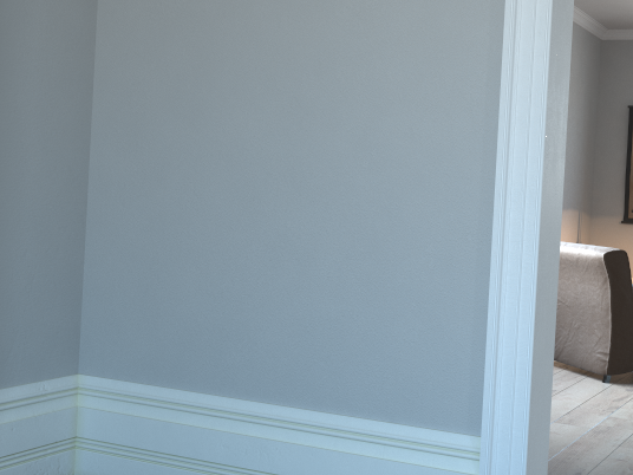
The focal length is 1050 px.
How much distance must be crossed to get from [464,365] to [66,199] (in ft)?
4.97

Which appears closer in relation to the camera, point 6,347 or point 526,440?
point 526,440

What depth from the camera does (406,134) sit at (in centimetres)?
317

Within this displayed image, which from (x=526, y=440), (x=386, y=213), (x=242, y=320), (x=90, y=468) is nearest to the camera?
(x=526, y=440)

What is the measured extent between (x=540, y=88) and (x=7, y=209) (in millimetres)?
1737

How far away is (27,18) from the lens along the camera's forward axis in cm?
346

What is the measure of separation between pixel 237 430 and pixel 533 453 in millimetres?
972

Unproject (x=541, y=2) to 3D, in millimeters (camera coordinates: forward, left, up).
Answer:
(2940, -643, 671)

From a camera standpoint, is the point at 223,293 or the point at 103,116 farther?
the point at 103,116

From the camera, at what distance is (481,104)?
3052 millimetres

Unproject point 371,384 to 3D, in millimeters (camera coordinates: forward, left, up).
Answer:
(3243, -171, -453)

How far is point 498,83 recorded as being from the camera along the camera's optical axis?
3024 millimetres

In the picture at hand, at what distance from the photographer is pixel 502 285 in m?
3.00

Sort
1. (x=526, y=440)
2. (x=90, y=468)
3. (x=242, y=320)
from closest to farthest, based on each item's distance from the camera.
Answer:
(x=526, y=440), (x=242, y=320), (x=90, y=468)

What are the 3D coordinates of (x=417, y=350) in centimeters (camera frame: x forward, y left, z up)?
(317, -31, -34)

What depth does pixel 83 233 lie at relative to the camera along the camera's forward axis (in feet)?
12.4

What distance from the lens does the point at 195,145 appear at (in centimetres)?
355

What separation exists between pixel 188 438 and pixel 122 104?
3.83 ft

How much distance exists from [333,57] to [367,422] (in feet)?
3.74

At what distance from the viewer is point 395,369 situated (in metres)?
3.20

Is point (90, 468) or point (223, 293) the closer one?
point (223, 293)

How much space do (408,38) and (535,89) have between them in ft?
1.46

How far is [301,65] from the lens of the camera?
334cm
